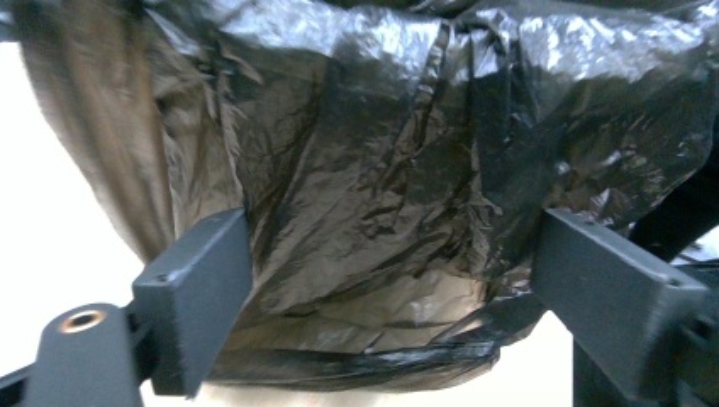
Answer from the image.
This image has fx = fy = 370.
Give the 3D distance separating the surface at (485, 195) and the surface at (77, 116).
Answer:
9.6 cm.
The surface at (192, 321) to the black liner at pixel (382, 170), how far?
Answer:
5.0 cm.
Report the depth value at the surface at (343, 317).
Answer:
12.8 cm.
